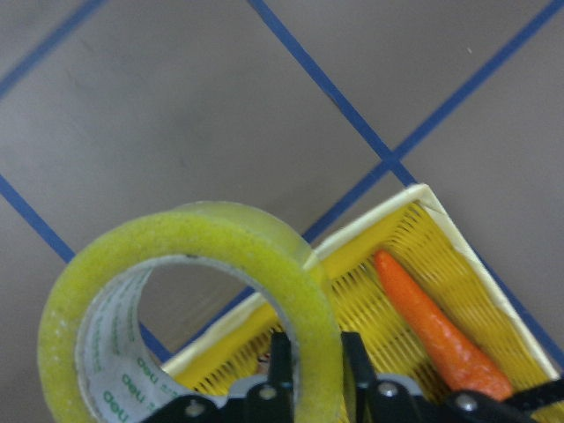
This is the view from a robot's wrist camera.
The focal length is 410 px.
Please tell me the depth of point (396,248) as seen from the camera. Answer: 12.1 in.
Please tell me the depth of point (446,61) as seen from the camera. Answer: 12.6 in.
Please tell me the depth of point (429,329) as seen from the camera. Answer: 11.5 in.
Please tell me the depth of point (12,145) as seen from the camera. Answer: 12.0 in.
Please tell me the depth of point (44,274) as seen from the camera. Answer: 12.2 in.
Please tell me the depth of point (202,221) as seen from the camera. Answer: 5.3 in.
